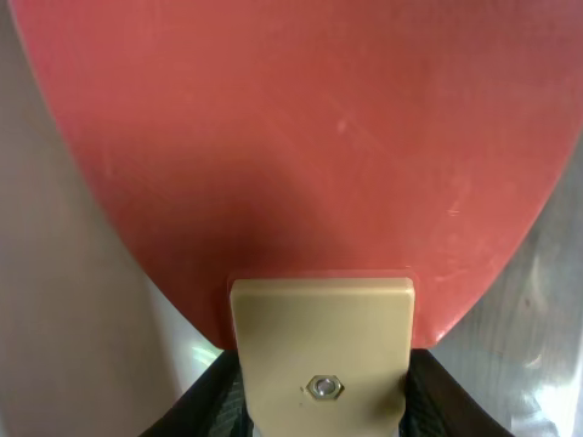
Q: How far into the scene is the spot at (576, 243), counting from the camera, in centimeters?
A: The depth is 19.0 cm.
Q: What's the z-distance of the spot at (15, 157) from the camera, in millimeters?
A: About 282 mm from the camera.
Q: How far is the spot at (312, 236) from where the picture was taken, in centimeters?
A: Looks like 8.3 cm.
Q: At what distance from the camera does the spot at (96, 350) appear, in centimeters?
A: The spot at (96, 350) sits about 32.0 cm away.
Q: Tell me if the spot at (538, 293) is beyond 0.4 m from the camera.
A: no
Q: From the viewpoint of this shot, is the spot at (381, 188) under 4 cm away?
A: no
